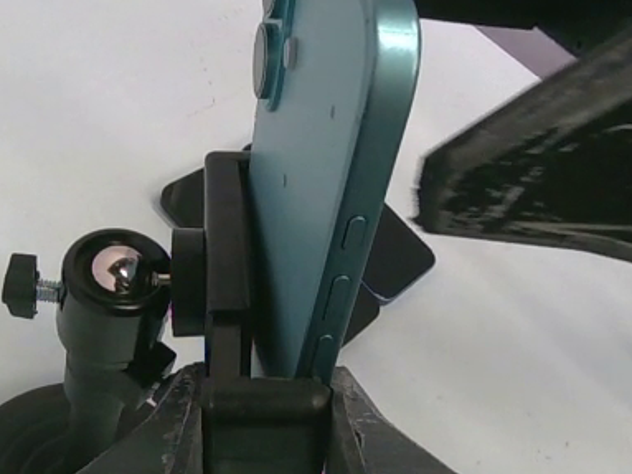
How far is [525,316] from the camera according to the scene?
467 millimetres

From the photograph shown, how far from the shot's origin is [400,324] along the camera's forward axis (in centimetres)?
41.6

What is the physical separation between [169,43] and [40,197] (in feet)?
0.628

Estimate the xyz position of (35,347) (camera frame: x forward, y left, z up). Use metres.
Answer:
(0.312, 0.141, -0.055)

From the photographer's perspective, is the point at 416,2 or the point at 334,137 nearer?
the point at 334,137

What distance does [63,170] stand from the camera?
38.9cm

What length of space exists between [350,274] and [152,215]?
305 mm

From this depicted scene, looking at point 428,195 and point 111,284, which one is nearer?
point 428,195

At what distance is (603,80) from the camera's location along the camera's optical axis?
85 mm

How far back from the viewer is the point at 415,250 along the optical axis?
0.456 m

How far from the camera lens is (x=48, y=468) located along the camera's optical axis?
26.8cm

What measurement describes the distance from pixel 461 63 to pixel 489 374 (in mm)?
359

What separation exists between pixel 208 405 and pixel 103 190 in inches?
12.05

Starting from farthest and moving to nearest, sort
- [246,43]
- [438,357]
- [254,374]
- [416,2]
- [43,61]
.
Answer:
[246,43], [43,61], [438,357], [416,2], [254,374]

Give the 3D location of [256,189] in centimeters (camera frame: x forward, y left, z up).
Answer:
(15.3, 1.4, 1.1)

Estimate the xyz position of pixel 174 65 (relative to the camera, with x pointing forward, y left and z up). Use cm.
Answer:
(49.2, 10.8, 12.9)

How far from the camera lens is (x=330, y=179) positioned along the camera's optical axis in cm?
10.4

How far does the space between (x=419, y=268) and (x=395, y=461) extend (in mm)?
365

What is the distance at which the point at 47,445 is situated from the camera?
272 millimetres

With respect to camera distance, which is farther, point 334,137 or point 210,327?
point 210,327

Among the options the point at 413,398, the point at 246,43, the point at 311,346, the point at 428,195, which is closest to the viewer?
the point at 428,195

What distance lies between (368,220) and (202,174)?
33.1 centimetres

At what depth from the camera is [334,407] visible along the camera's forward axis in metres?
0.113
